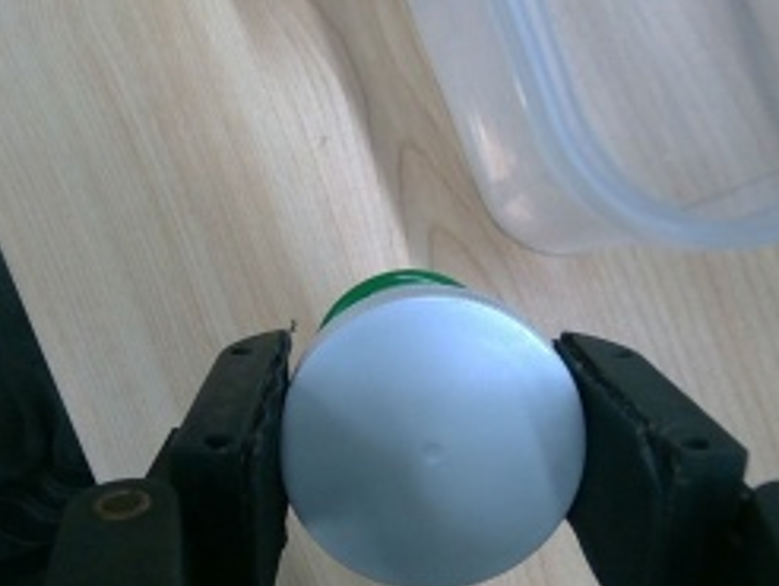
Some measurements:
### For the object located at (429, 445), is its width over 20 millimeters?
Yes.

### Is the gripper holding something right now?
Yes, it has a round-topped object between its fingers.

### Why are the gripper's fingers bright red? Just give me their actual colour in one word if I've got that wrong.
Black

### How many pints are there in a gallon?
Eight pints

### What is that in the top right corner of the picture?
A clear plastic container

